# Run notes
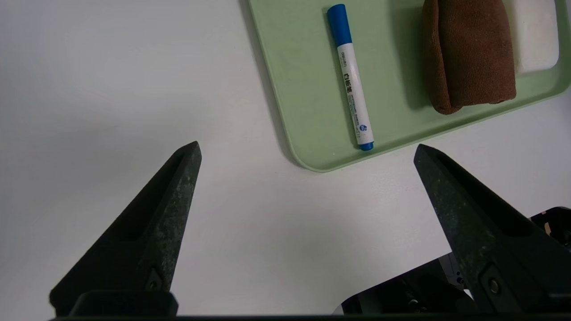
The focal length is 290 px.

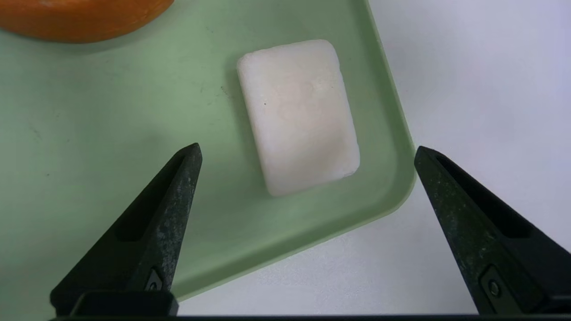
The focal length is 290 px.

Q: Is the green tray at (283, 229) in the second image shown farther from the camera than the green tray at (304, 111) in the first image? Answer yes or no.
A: no
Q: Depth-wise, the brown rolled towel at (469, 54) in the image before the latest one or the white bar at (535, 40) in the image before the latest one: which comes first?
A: the brown rolled towel
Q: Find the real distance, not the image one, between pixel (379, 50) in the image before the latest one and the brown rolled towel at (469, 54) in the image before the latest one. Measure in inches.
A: 3.3 inches
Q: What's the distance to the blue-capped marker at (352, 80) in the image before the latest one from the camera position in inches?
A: 11.1 inches
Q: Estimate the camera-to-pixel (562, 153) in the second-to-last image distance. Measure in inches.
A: 14.6 inches
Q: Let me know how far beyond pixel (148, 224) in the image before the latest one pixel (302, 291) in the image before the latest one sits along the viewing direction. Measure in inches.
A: 8.6 inches
